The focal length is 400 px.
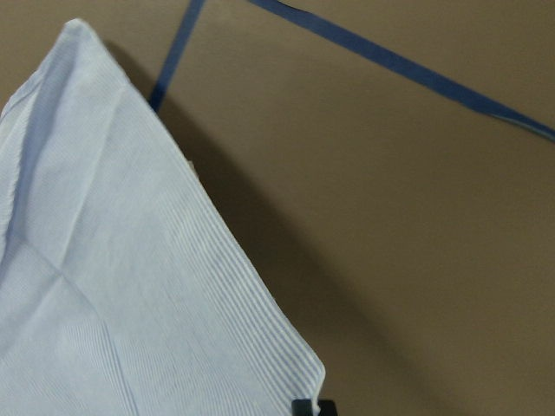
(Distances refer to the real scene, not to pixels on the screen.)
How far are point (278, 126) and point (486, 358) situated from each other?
19.1 cm

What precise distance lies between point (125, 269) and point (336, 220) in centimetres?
14.1

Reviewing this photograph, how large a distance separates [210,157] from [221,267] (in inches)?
3.64

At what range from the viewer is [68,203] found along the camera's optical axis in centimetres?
28.4

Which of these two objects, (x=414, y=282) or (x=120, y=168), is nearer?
(x=414, y=282)

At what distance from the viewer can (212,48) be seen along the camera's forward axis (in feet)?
0.865

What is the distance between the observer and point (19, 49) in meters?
0.301

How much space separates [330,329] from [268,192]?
99 millimetres

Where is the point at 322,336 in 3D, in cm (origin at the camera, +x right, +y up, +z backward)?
(2.9, -8.6, -26.4)

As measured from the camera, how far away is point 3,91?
30.7cm

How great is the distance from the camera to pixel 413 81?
235 millimetres

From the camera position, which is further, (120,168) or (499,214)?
(120,168)

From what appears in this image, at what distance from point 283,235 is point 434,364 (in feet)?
0.405

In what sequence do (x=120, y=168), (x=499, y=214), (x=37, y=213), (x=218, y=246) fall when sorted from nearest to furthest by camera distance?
(x=218, y=246) → (x=499, y=214) → (x=120, y=168) → (x=37, y=213)

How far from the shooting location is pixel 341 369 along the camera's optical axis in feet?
0.864

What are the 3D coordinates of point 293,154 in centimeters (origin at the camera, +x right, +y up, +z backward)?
(1.0, 3.3, -25.8)

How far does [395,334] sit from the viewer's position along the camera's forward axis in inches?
9.94

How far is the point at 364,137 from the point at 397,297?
10.2 cm

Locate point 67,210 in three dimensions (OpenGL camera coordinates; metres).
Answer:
(-0.150, -0.002, -0.285)

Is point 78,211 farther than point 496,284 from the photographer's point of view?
Yes

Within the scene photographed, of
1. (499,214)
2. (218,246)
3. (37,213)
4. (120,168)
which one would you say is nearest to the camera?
(218,246)

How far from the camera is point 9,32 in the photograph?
302mm

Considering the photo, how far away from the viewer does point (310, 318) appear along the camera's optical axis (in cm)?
26.5
